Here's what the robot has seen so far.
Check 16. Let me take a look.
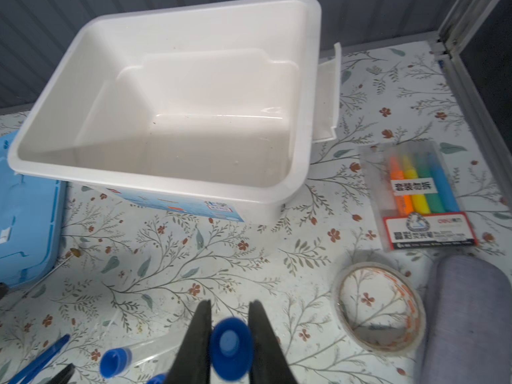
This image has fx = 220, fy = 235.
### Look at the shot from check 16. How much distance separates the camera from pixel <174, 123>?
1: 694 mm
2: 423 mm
2

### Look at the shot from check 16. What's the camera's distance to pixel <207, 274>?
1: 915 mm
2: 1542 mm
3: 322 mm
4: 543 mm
3

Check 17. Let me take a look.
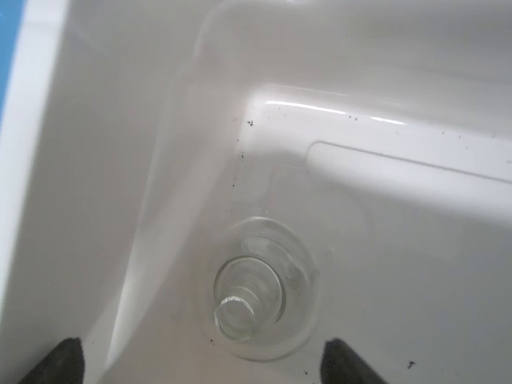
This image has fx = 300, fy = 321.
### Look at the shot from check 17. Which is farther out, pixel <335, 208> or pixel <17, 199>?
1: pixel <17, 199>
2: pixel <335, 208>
2

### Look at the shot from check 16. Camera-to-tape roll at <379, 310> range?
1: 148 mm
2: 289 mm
2

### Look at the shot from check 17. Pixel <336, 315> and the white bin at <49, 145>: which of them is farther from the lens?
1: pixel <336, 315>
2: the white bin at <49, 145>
1

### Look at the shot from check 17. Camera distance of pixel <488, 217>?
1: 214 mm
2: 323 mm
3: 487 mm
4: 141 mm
1

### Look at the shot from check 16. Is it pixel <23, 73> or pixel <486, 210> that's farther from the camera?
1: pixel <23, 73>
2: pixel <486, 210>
1

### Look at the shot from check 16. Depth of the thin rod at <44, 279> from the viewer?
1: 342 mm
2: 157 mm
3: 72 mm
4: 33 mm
1

